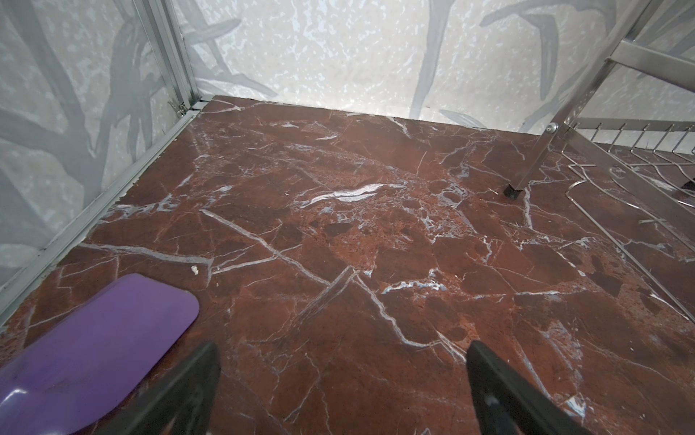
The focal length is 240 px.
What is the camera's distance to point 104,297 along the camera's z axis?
16.0cm

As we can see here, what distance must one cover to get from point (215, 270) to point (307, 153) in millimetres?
172

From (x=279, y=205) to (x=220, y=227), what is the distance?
0.186ft

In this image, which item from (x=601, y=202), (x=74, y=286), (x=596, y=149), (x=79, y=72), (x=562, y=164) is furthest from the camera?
(x=562, y=164)

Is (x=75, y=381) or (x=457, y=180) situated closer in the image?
(x=75, y=381)

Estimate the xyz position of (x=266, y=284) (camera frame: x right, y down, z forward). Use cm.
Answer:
(-6.2, 5.0, 19.0)

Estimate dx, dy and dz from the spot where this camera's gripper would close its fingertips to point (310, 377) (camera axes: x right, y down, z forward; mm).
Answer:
(-22, 44, 59)

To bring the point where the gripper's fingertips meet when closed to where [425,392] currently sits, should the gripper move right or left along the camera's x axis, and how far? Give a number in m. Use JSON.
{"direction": "right", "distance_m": 0.051}

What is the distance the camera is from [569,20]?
0.345m

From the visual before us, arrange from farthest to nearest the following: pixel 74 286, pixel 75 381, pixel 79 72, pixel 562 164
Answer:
pixel 562 164
pixel 79 72
pixel 74 286
pixel 75 381

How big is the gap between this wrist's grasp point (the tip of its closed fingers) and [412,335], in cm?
10.1

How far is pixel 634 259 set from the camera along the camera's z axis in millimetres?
249

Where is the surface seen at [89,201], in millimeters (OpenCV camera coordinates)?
(-298, -17, 282)

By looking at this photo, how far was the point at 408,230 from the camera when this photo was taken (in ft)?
0.795

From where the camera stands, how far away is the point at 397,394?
0.500 feet

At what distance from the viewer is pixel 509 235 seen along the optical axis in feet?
0.831

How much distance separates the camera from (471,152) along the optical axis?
0.353 meters

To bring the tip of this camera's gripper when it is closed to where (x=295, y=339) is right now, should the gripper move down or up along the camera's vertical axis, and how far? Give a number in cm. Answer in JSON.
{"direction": "down", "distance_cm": 2.8}

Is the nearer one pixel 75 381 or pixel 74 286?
pixel 75 381

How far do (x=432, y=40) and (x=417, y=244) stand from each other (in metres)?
0.307

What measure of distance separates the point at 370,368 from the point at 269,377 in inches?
2.53

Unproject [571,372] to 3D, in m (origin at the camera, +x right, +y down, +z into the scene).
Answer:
(0.159, 0.103, 0.172)

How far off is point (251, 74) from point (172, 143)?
0.181 m

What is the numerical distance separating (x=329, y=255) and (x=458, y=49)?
363 mm

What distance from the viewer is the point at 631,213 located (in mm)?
300

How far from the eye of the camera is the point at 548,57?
1.229 ft

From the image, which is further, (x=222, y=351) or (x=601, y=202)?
(x=601, y=202)
